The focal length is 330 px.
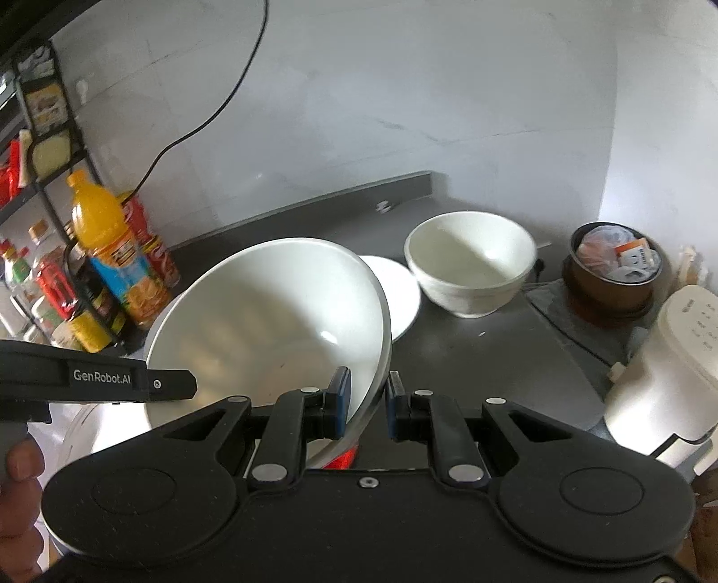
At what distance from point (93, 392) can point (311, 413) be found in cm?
9.0

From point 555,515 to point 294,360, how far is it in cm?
18.9

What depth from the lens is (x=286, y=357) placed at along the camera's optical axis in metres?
0.213

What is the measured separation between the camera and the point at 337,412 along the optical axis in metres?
0.096

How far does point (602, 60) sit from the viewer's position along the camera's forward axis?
48.4 centimetres

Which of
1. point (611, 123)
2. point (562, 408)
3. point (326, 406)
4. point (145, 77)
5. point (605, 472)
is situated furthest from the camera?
point (611, 123)

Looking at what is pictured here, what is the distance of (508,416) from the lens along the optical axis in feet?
0.250

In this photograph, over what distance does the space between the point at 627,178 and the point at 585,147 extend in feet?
0.498

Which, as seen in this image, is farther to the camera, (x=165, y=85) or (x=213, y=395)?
(x=165, y=85)

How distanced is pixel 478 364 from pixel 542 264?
0.651m

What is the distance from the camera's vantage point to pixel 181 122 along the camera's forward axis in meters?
0.433

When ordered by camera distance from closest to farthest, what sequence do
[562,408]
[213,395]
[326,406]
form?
[326,406]
[213,395]
[562,408]

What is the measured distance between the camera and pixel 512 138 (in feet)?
1.947

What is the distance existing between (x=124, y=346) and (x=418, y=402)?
0.525 m

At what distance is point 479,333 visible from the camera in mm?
367

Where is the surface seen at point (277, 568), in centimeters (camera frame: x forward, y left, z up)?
(3.4, 1.3, -3.8)

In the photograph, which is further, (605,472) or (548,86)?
(548,86)

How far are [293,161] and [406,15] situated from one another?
0.327 metres

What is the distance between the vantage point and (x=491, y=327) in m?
0.370

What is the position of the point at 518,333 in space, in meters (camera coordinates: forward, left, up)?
(0.355, -0.175, -0.043)

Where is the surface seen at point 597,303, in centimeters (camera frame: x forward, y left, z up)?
(58.4, -48.8, -1.5)

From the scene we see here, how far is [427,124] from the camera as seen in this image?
545mm

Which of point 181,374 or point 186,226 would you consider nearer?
point 181,374
